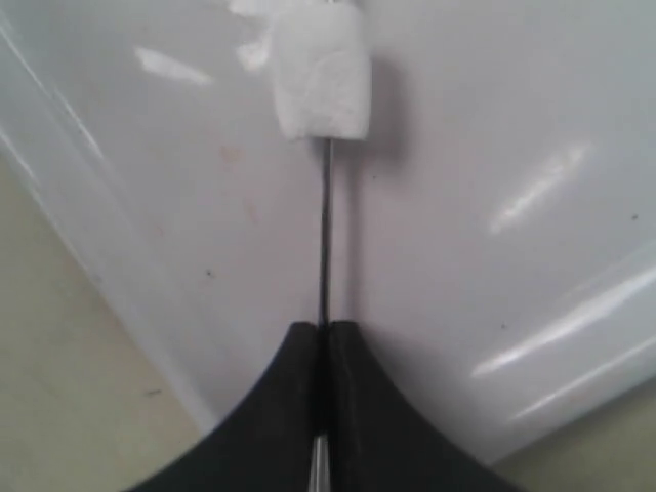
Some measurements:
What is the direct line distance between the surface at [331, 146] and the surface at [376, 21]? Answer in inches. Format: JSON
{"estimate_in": 1.1}
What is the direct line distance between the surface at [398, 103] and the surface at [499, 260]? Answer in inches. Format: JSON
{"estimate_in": 1.6}
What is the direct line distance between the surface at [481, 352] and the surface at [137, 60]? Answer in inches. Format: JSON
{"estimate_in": 4.3}
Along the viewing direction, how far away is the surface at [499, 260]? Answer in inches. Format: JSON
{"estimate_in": 4.4}
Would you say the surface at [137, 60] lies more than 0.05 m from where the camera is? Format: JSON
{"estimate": true}
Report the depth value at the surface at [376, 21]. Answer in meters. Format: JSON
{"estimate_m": 0.111}
